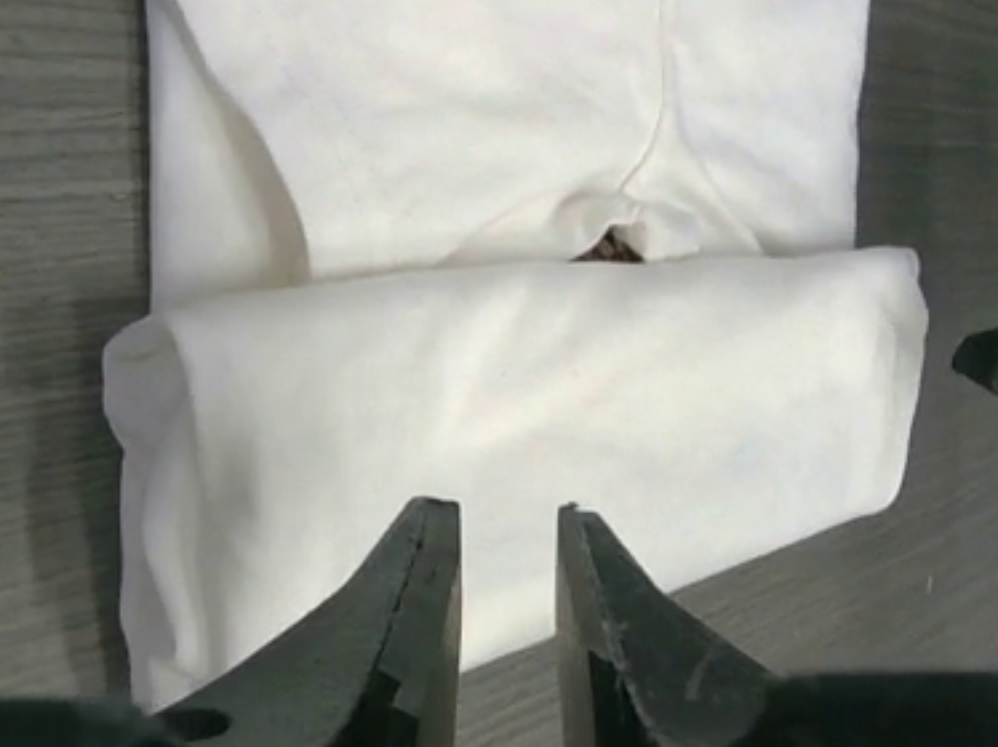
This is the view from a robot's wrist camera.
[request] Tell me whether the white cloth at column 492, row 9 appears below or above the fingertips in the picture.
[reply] Above.
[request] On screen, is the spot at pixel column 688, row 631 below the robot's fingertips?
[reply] Yes.
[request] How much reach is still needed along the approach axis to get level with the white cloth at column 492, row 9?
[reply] 132 millimetres.
